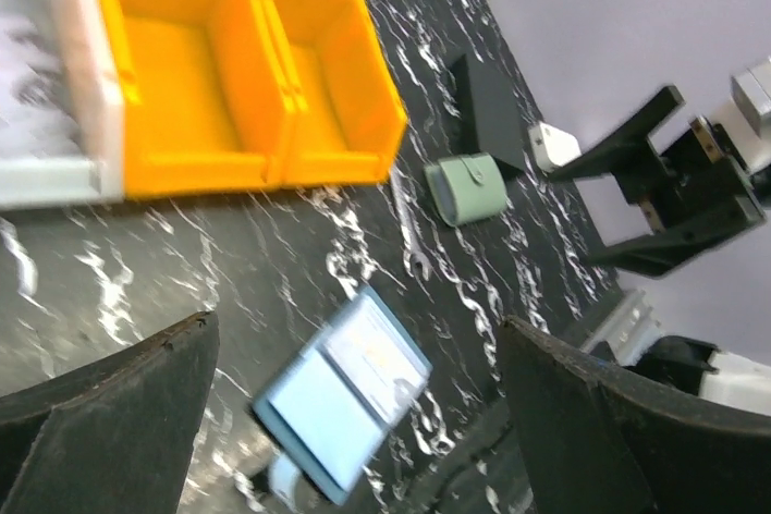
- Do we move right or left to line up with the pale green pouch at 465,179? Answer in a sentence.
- Relative to my fingers, the pale green pouch at 465,179 is on my right.
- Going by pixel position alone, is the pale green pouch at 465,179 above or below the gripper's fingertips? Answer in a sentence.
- The pale green pouch at 465,179 appears above the gripper's fingertips in the image.
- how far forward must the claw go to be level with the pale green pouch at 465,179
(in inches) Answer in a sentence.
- The pale green pouch at 465,179 lies ahead of the gripper tips, along the gripper axis, by 13.5in.
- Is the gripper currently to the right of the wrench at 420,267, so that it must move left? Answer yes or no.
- No.
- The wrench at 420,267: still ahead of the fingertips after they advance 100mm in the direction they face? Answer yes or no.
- Yes.
